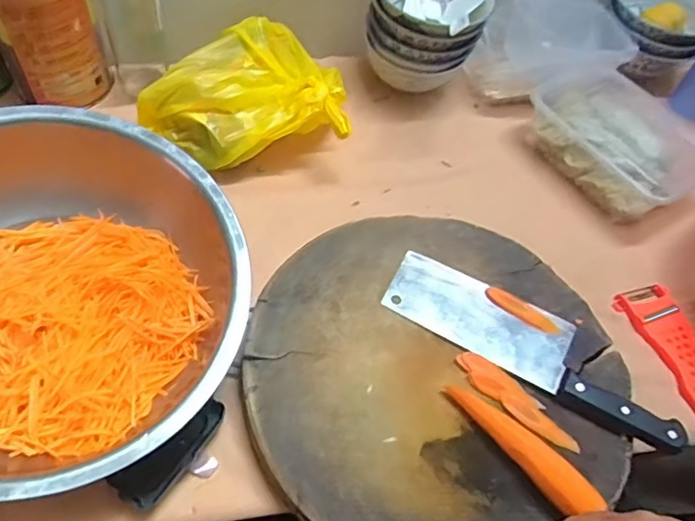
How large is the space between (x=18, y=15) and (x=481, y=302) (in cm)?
59.7

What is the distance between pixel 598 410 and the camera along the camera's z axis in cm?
51.9

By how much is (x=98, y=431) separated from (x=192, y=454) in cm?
8.6

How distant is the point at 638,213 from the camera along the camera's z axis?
0.709 metres

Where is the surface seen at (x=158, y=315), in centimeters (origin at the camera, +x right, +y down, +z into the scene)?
(-18.4, 5.3, 50.8)

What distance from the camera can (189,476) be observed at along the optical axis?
46.9cm

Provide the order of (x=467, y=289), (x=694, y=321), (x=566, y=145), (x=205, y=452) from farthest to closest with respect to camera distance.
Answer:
(x=566, y=145), (x=694, y=321), (x=467, y=289), (x=205, y=452)

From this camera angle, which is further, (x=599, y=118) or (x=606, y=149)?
(x=599, y=118)

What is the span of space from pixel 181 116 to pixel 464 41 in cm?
36.7

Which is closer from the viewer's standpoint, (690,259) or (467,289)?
(467,289)

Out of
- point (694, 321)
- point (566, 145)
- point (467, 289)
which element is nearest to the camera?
point (467, 289)

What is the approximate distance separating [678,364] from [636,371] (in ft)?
0.132

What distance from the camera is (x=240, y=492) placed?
18.66 inches

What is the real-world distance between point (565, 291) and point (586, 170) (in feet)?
0.708

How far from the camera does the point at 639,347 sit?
25.13 inches

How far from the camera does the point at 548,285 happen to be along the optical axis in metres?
0.599

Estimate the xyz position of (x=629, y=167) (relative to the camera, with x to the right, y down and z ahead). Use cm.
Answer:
(33.0, -10.9, 68.6)

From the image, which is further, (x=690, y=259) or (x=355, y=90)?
(x=355, y=90)

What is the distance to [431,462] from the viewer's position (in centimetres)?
47.8

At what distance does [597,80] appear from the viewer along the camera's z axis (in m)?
0.805

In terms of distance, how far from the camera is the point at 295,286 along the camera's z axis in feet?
1.789

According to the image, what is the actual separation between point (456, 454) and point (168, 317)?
0.969 feet

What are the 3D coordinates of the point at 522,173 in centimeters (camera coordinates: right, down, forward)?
(23.3, -11.7, 76.8)
